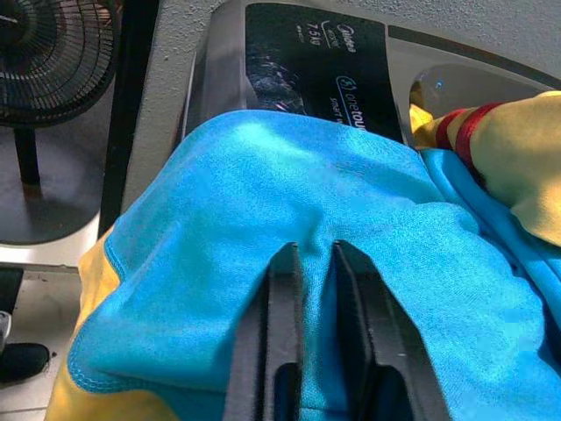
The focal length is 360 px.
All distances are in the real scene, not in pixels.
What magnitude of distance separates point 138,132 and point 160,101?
0.061 meters

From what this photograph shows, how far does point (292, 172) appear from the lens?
13.0 cm

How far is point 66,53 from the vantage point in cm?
61.1

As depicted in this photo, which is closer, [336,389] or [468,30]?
[336,389]

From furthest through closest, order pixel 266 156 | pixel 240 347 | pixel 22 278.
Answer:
pixel 22 278
pixel 266 156
pixel 240 347

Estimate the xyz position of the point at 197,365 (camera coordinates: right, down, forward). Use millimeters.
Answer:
(-21, 41, 91)

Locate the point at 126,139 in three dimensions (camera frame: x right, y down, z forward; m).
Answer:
(-0.233, -0.101, 0.534)

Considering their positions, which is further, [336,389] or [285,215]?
[285,215]

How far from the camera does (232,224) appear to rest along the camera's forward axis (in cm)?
11.3

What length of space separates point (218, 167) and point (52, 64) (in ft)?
2.180

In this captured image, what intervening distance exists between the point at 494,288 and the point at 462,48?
222 millimetres

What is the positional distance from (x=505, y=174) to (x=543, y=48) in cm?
51.3

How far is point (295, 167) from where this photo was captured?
0.137 m

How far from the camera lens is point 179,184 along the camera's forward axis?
0.133 metres

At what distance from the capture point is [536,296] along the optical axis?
0.119 m

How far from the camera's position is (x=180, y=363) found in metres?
0.092

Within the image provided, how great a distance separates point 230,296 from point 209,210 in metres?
0.031

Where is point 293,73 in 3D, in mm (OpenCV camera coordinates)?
(7, -79, 210)

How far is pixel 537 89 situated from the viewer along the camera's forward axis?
0.285 m

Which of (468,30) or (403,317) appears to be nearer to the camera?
(403,317)

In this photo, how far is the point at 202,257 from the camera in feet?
0.361

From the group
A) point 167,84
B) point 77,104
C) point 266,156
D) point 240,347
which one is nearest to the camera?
point 240,347
